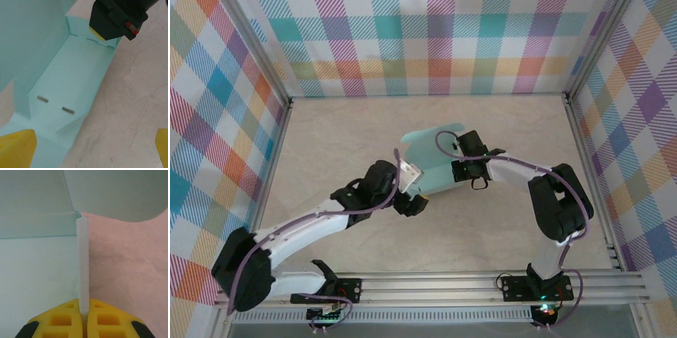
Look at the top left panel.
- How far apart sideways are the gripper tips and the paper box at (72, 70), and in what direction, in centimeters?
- 4.1 centimeters left, more or less.
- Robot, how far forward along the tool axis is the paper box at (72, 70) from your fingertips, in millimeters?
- 169 millimeters ahead.
